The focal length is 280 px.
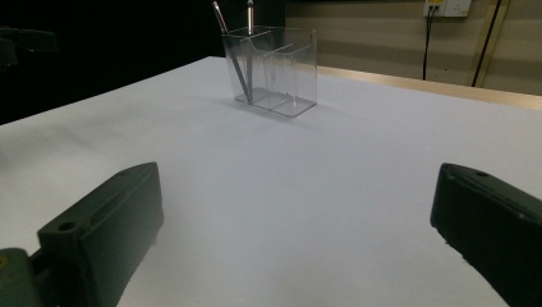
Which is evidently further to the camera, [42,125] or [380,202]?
[42,125]

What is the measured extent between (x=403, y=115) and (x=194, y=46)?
35.51 inches

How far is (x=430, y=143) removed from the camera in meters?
0.290

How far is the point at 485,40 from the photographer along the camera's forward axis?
1.143 meters

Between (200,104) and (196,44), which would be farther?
(196,44)

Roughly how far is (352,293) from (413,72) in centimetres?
145.2

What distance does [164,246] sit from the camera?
0.704 ft

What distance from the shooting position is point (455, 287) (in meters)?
0.165

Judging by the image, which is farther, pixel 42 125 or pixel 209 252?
pixel 42 125

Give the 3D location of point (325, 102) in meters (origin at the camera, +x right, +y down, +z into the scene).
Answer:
(0.080, -0.074, 0.401)

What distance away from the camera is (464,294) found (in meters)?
0.161

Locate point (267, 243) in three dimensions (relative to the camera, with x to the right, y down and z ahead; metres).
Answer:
(-0.002, 0.067, 0.207)

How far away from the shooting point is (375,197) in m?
0.234

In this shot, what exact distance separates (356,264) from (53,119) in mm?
521

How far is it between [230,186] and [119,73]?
0.782 m

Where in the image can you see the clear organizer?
(272, 70)

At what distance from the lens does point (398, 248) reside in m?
0.191

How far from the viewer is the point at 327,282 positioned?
177 mm
